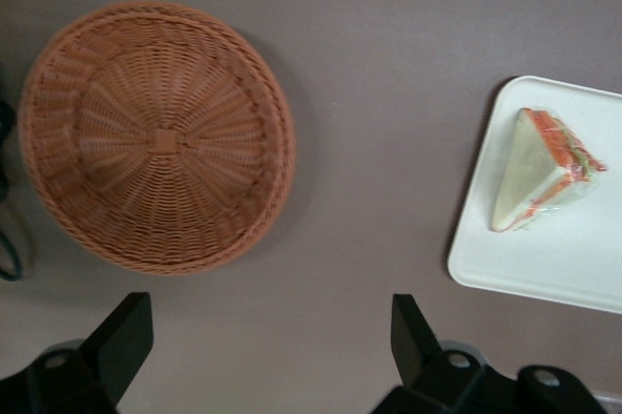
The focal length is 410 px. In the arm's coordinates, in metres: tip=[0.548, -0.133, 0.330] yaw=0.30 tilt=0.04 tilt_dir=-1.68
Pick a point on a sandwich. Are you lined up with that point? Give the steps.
Sandwich: pixel (546, 171)
Going straight down, the gripper lands at: (296, 164)
Offset right in the image: about 0.250 m
Offset up in the image: about -0.004 m
Image right, in the arm's axes = (cos(yaw), sin(yaw)) = (cos(0.30), sin(0.30)) = (0.955, 0.296)
Image up, in the arm's axes = (-sin(yaw), cos(yaw)) = (-0.296, 0.955)
Move = offset right * image right + offset up * image up = 0.250 * (0.955, 0.296) + (-0.004) * (-0.296, 0.955) = (0.240, 0.070) m
Goal = tip + move = (0.548, -0.133) + (0.240, 0.070) = (0.788, -0.063) m
Distance to move = sqrt(0.240^2 + 0.070^2) = 0.250 m
Lined up (within 0.02 m)? 0.250 >= 0.02, so no
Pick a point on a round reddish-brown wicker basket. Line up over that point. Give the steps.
Round reddish-brown wicker basket: pixel (156, 136)
Going straight down, the gripper lands at: (296, 164)
Offset right in the image: about -0.163 m
Offset up in the image: about 0.027 m
Image right, in the arm's axes = (cos(yaw), sin(yaw)) = (cos(0.30), sin(0.30)) = (0.955, 0.296)
Image up, in the arm's axes = (-sin(yaw), cos(yaw)) = (-0.296, 0.955)
Move = offset right * image right + offset up * image up = -0.163 * (0.955, 0.296) + 0.027 * (-0.296, 0.955) = (-0.164, -0.022) m
Goal = tip + move = (0.548, -0.133) + (-0.164, -0.022) = (0.384, -0.155) m
Distance to move = sqrt((-0.164)^2 + (-0.022)^2) = 0.165 m
Lined up to begin with (within 0.02 m)? 0.165 >= 0.02, so no
